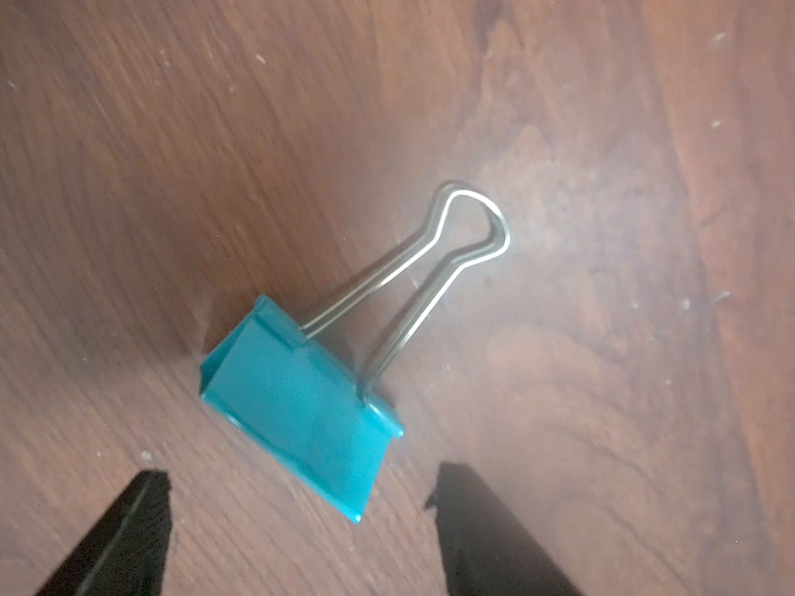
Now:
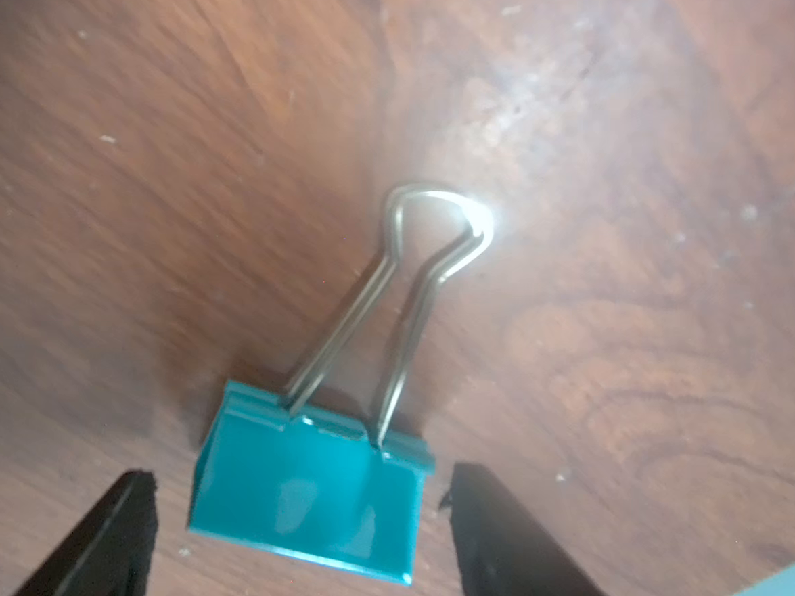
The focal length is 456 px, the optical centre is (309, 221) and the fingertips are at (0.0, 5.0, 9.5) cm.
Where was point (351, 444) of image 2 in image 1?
[342, 387]
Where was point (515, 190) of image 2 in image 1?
[532, 221]
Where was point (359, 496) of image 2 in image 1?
[336, 432]
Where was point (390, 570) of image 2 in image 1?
[345, 503]
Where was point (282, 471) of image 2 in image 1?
[282, 384]
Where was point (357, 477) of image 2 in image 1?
[339, 415]
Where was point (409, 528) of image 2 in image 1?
[370, 474]
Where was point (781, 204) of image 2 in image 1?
[707, 306]
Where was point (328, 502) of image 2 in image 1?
[311, 427]
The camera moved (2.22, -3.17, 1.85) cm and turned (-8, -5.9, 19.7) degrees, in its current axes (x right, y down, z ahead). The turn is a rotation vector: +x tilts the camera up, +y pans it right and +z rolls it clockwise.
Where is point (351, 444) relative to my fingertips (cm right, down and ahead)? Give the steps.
In image 1: (342, 387)
Lens distortion: small
Corrected for the turn = (342, 387) rotated by (8, 5.9, -19.7) degrees = (429, 293)
Shift in y = 293 - 444 = -151 px
Pixels from centre = 293 - 221 = 72 px
Depth = (focal length * move down - pixels from centre * move ahead) / shift = (456 * (-3.17) - 72 * 1.85) / (-151) = (-1445.52 - 133.2) / (-151) = -1578.72 / (-151) = 10.5 cm
Right of the camera ~ 1.0 cm
Down from the camera ~ 4.8 cm
Offset = (right, down, depth) - fingertips = (1.0, 4.8, 10.5) - (0.0, 5.0, 9.5) = (1.0, -0.2, 1.0) cm
Would the fingertips close on that exact spot? maybe
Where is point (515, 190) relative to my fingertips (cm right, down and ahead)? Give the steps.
In image 1: (532, 221)
Lens distortion: small
Corrected for the turn = (532, 221) rotated by (8, 5.9, -19.7) degrees = (573, 66)
Shift in y = 66 - 190 = -124 px
Pixels from centre = 66 - 221 = -155 px
Depth = (focal length * move down - pixels from centre * move ahead) / shift = (456 * (-3.17) - (-155) * 1.85) / (-124) = (-1445.52 - (-286.75)) / (-124) = -1158.77 / (-124) = 9.3 cm
Right of the camera = (x - centre x) * depth / focal length = (515 - 309) * 9.3 / 456 = 4.2 cm
Down from the camera = (y - centre y) * depth / focal length = (190 - 221) * 9.3 / 456 = -0.6 cm
Offset = (right, down, depth) - fingertips = (4.2, -0.6, 9.3) - (0.0, 5.0, 9.5) = (4.2, -5.6, -0.2) cm
Would the fingertips close on that exact spot? no
